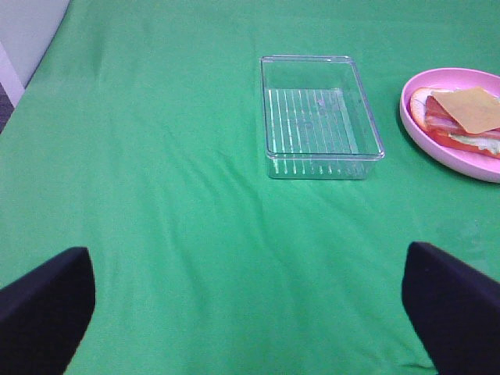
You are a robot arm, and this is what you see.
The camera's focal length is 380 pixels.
- lateral correction for the plate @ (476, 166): Right.
- remaining stroke from the fingertips to the plate: 322 millimeters.
